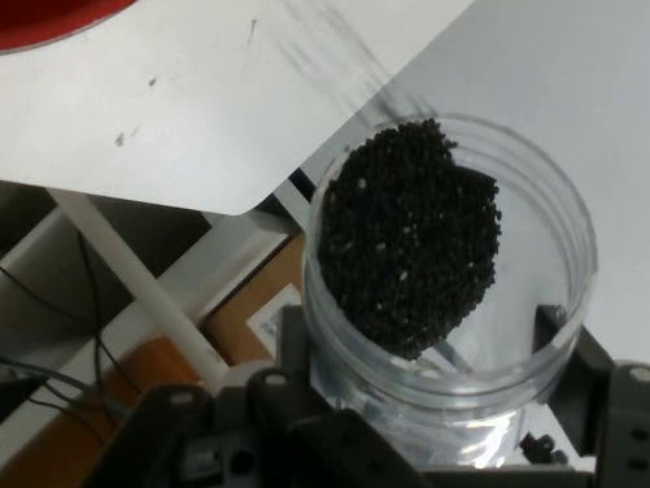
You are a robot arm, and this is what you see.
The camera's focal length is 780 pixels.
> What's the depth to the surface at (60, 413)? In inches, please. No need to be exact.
About 46in.
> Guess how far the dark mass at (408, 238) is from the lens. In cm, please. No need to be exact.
About 19cm.
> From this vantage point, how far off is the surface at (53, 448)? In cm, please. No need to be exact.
About 118cm.
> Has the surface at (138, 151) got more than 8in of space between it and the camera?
Yes.
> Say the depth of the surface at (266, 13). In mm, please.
About 463mm.
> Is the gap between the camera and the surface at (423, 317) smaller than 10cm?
No.
